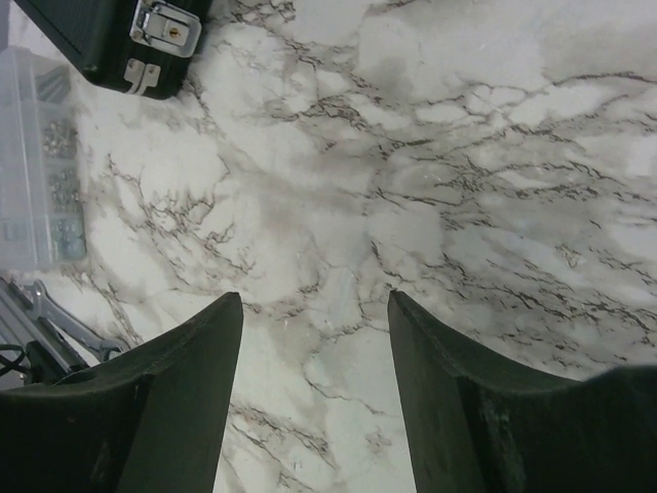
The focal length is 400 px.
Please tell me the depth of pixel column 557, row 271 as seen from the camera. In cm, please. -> It's roughly 16.8 centimetres from the lens.
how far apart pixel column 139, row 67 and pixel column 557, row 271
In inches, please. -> Around 10.5 inches, point to point.
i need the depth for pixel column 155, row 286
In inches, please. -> The camera is 13.2 inches from pixel column 155, row 286.
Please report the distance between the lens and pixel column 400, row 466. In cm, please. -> Roughly 21.8 centimetres from the viewpoint.
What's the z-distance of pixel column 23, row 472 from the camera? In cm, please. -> It's 4.7 centimetres away.
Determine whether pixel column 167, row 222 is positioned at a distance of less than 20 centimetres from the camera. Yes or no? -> no
